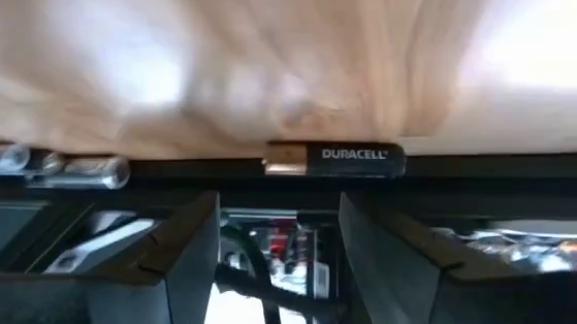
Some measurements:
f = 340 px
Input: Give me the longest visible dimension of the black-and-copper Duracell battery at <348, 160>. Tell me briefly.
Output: My estimate is 5 cm.
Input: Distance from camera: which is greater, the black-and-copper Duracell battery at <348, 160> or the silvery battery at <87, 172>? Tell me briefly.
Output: The silvery battery is the farther one.
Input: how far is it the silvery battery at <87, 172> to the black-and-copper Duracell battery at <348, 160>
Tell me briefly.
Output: I get 11 cm.
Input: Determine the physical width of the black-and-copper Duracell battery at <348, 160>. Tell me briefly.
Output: Looks like 1 cm.
